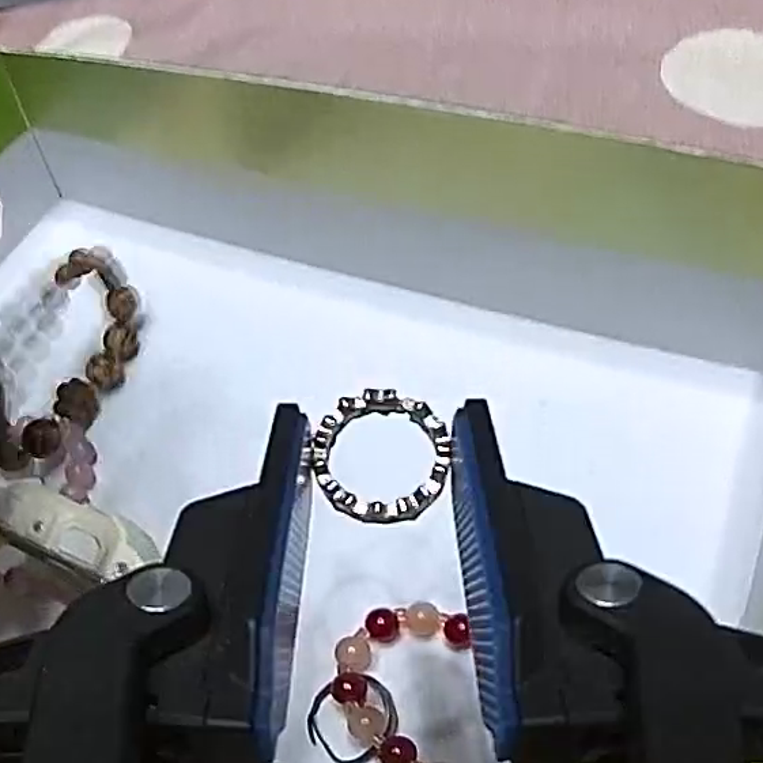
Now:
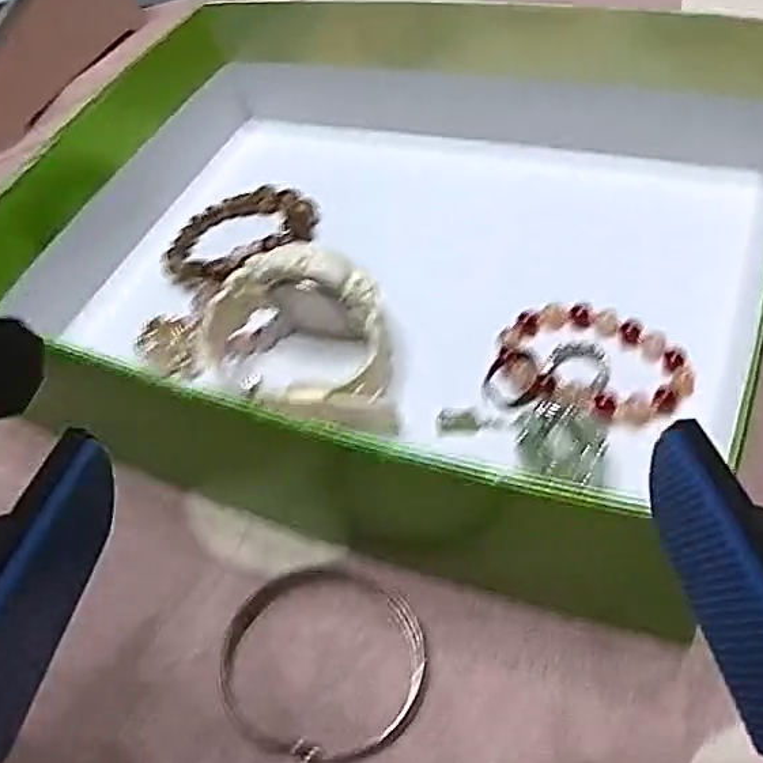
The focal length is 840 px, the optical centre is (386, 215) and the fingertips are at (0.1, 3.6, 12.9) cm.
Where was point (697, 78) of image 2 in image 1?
[676, 236]
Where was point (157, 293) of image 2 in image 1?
out of view
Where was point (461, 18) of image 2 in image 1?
[347, 113]
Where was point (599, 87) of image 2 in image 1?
[533, 232]
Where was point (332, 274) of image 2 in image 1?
[83, 553]
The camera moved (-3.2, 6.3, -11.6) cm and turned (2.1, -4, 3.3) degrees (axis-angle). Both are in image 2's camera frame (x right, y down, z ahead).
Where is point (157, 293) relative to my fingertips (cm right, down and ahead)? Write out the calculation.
In image 1: out of view, so can't triangulate
Estimated depth ≈ 35.2 cm
Right of the camera ≈ -9.9 cm
Down from the camera ≈ 3.4 cm
Offset = (right, down, depth) − fingertips = (-9.9, 3.4, 35.2) − (0.1, 3.6, 12.9) = (-10.0, -0.2, 22.3) cm
Would the fingertips close on that exact spot? no
